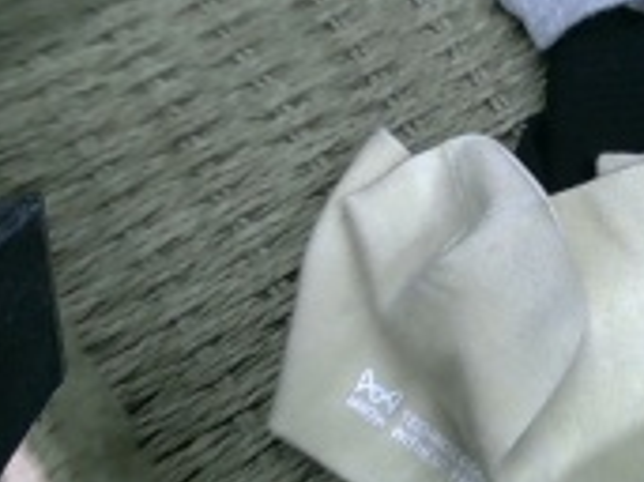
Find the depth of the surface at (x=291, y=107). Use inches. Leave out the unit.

9.4

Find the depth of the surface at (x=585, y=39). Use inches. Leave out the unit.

8.8

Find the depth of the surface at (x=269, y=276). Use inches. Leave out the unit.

9.0

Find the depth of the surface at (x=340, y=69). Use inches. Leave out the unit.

9.5

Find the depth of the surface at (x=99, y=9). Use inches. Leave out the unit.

9.7

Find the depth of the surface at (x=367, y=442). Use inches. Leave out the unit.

7.9

